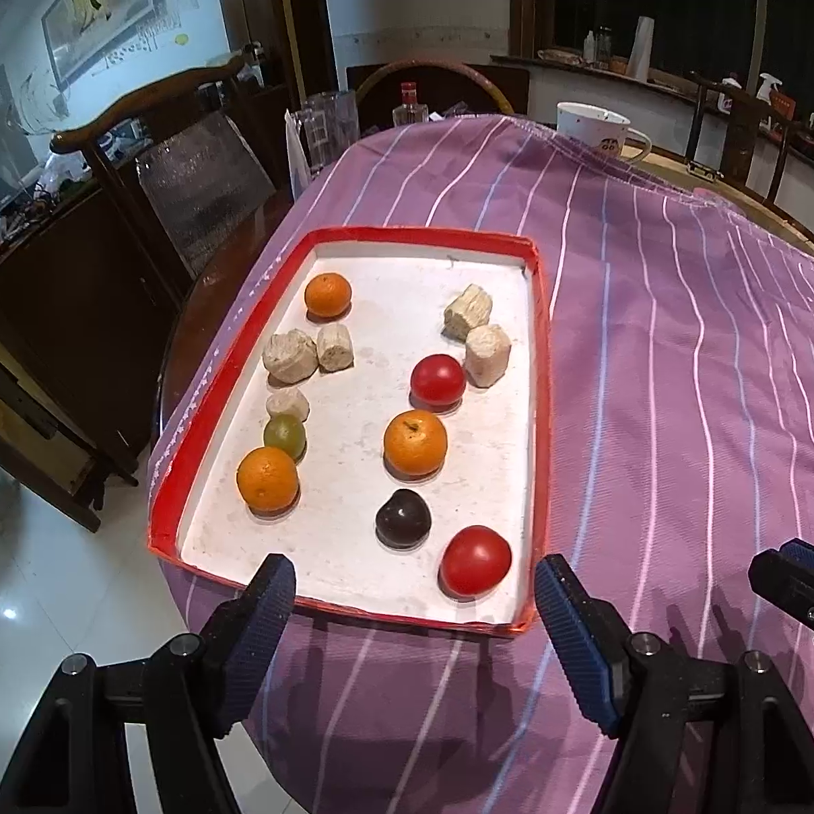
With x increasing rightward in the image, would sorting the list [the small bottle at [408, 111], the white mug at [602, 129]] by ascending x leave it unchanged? Yes.
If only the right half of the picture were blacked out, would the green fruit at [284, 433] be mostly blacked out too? No.
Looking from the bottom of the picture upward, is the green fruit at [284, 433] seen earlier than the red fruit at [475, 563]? No.
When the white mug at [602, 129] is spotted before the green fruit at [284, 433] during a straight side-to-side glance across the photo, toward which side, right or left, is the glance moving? Left.
